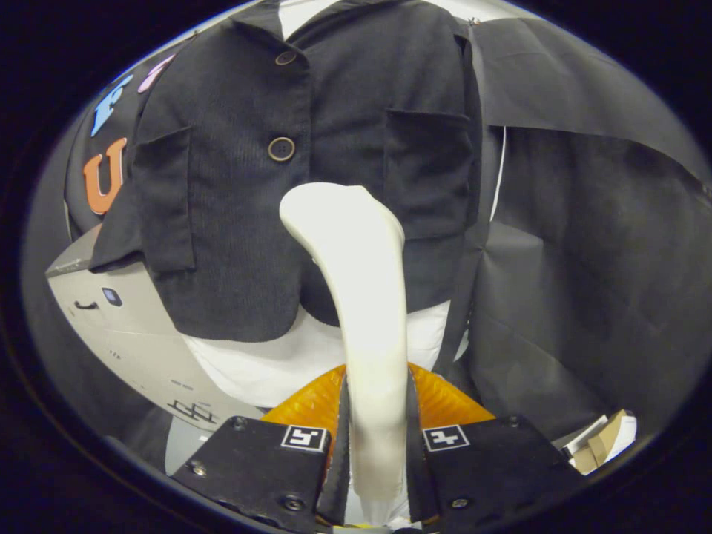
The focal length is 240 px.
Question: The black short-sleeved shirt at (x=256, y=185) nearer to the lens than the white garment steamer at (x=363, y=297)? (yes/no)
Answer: No.

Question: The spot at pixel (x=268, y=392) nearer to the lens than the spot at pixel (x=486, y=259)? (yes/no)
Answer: Yes.

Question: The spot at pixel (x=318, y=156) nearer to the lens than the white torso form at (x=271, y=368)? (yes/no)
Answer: Yes.

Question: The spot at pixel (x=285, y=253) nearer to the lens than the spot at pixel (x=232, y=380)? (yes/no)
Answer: Yes.

